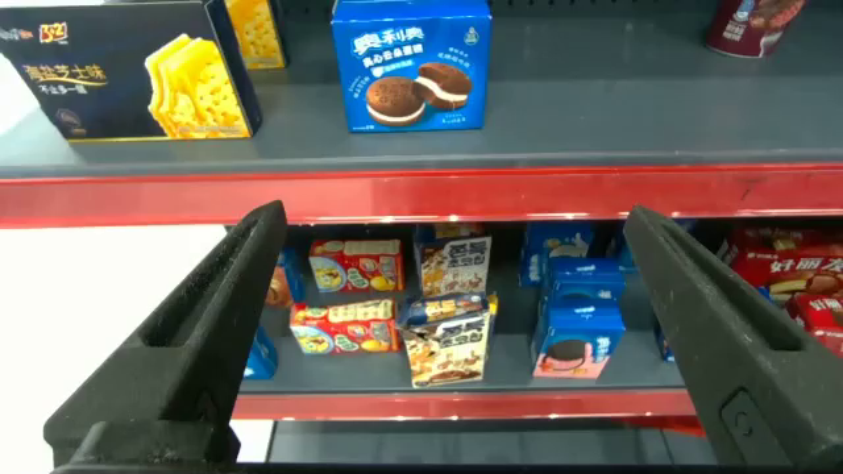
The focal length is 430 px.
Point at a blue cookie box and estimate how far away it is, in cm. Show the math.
Location: (410, 65)
Edges: (339, 66), (488, 66)
Span in pixels = 488 - 339 = 149 px
Physical span: about 10.1 cm
Distance from the camera = focal length * physical span / span in pixels = 430 * 10.1 / 149 = 29.1 cm
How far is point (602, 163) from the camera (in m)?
0.300
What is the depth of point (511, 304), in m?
0.673
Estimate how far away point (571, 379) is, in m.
0.589
